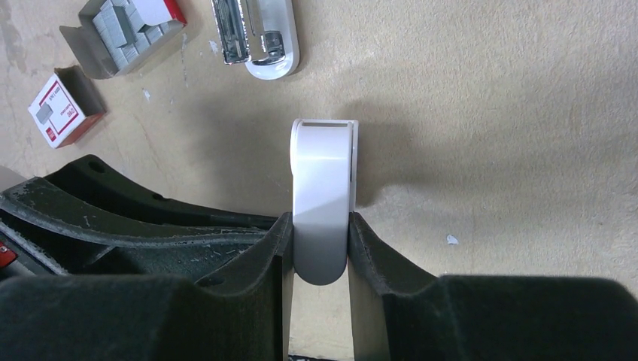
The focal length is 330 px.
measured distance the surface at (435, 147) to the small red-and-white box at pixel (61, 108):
0.266 m
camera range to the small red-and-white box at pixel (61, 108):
0.240 m
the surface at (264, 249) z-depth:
0.099 m
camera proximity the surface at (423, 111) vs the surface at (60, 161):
the surface at (423, 111)
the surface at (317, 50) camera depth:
0.156 m
